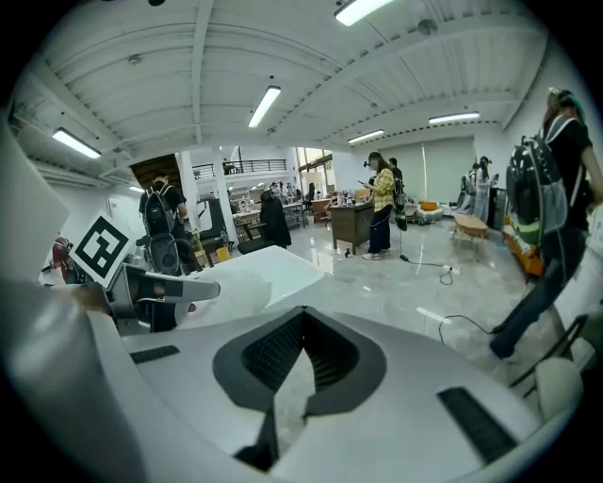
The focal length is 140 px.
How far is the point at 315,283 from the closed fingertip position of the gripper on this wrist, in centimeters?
60.4

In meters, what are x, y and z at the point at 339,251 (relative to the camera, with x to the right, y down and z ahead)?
(0.612, 0.196, 2.318)

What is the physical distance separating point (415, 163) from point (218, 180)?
5.692 meters

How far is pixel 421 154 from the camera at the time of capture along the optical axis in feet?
10.505

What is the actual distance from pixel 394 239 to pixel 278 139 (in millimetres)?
3922

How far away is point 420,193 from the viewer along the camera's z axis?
3691 millimetres

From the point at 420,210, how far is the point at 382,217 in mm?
2965

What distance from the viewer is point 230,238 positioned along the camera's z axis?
325.8cm

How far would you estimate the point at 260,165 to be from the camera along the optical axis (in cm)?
512.0

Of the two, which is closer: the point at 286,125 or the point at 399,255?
the point at 399,255

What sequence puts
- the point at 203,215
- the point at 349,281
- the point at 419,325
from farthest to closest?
1. the point at 203,215
2. the point at 349,281
3. the point at 419,325

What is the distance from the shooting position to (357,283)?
4.729 feet

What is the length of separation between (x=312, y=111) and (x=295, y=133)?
3.776ft

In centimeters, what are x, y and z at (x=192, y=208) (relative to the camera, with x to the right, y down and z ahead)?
(-284.7, -79.4, 307.1)

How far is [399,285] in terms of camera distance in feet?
4.110

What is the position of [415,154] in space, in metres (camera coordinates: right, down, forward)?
(3.532, -2.698, 3.367)

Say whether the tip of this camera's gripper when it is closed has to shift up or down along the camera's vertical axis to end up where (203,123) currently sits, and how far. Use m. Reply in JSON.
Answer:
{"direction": "up", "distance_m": 2.208}

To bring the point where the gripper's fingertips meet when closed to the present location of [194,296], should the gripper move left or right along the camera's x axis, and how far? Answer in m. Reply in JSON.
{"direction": "left", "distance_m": 0.122}

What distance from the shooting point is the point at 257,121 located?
206.5 cm

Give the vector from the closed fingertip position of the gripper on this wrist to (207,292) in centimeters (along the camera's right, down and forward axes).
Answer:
(-11.3, 1.4, 4.6)

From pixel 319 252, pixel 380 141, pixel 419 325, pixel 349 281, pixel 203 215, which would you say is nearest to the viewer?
pixel 419 325

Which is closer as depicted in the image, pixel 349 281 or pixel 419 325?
pixel 419 325

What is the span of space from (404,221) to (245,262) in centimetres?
200.3

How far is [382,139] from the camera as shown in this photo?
3.927 m

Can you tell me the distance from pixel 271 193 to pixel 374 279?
5.470 feet

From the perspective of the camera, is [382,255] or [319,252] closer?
[382,255]

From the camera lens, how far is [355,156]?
15.536 ft
